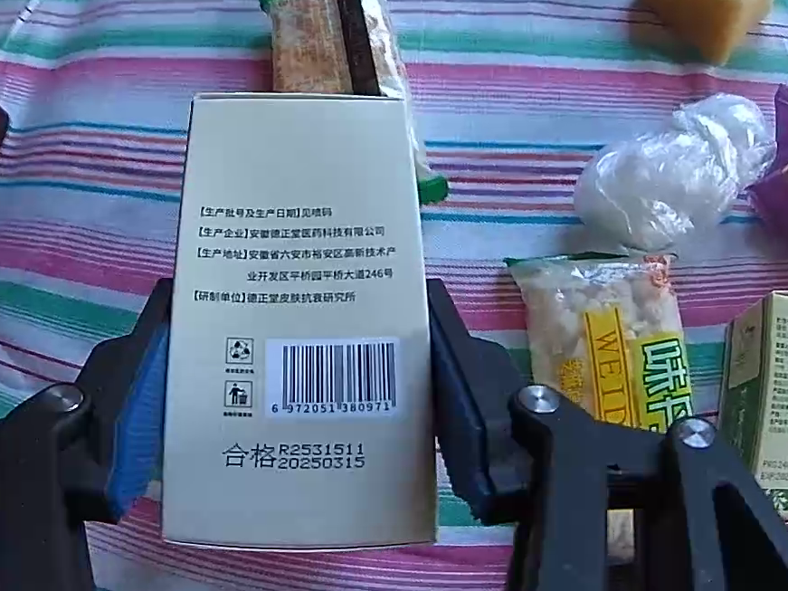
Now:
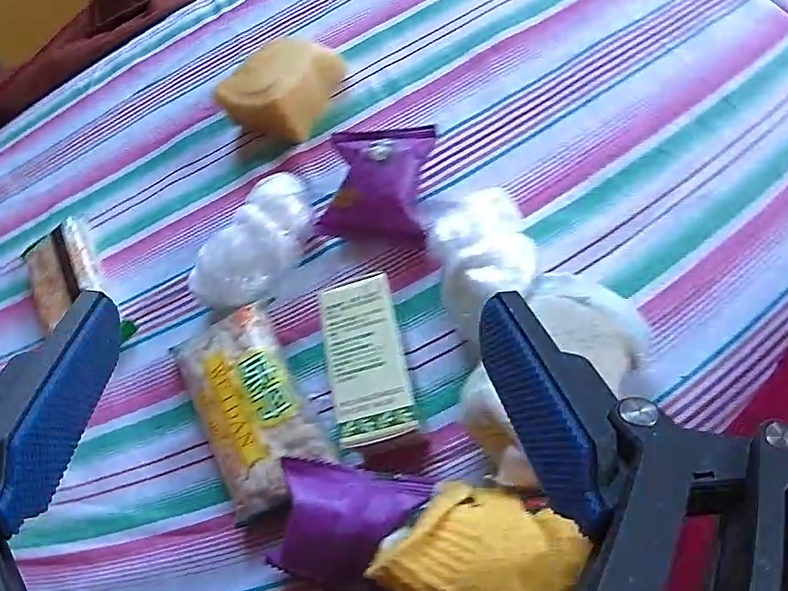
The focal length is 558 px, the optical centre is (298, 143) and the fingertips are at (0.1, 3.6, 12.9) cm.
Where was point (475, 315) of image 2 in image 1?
out of view
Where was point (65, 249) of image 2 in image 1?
[360, 21]
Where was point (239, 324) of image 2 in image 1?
[651, 281]
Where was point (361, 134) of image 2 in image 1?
out of view
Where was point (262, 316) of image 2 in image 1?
[670, 279]
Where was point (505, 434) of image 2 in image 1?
out of view
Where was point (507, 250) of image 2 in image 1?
out of view
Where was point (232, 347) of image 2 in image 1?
[634, 313]
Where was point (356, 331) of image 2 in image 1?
out of view
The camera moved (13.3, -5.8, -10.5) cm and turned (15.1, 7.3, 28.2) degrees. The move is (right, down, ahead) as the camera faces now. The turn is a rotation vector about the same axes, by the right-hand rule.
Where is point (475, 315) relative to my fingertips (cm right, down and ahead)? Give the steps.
Match in image 1: out of view, so can't triangulate
Depth by eye ≈ 20.2 cm
Right of the camera ≈ 6.9 cm
Down from the camera ≈ 6.7 cm
From the fingertips = (right, down, depth) - fingertips = (6.9, 6.7, 20.2) - (0.1, 3.6, 12.9) = (6.8, 3.1, 7.3) cm
If I closed now, would that point be between the fingertips? no
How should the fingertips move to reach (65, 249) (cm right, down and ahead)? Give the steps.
Match in image 1: (360, 21)
Lens distortion: too large to triangulate
Depth by eye ≈ 32.7 cm
Right of the camera ≈ -14.7 cm
Down from the camera ≈ 6.7 cm
From the fingertips = (right, down, depth) - fingertips = (-14.7, 6.7, 32.7) - (0.1, 3.6, 12.9) = (-14.8, 3.1, 19.8) cm
If I closed now, would that point be between the fingertips? no
